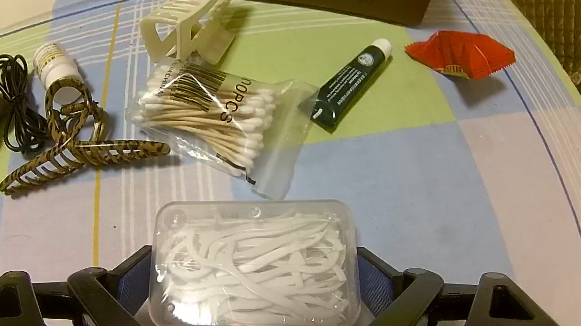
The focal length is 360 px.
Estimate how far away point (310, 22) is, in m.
0.243
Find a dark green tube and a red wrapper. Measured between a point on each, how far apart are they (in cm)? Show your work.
Dark green tube: at (351, 80), depth ~ 20.0 cm
Red wrapper: at (461, 54), depth ~ 18.9 cm
Gap in the image plane ~ 7.5 cm
Depth gap = 20.0 - 18.9 = 1.1 cm
Straight-line distance = sqrt(gap in the image plane**2 + depth gap**2) = sqrt(7.5**2 + 1.1**2) = 7.6 cm
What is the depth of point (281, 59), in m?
0.225
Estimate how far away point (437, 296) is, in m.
0.077
